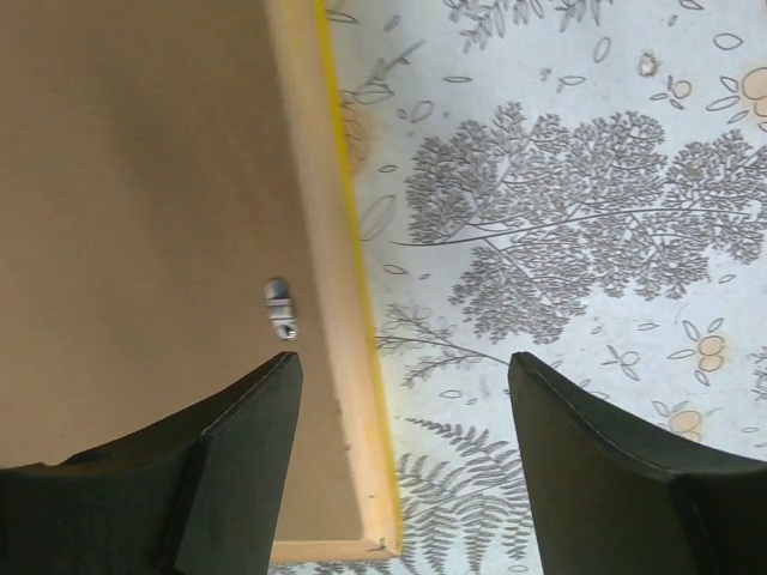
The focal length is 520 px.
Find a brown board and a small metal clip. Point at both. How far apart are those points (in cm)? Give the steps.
Brown board: pixel (110, 216), depth ≈ 18.7 cm
Small metal clip: pixel (276, 288), depth ≈ 19.5 cm
Offset in the image plane ≈ 6.4 cm
Depth offset = 19.5 − 18.7 = 0.8 cm
Total distance = √(offset in the image plane² + depth offset²) = √(6.4² + 0.8²) = 6.4 cm
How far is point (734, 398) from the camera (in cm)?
21.0
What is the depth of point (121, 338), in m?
0.208
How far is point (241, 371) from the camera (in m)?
0.210
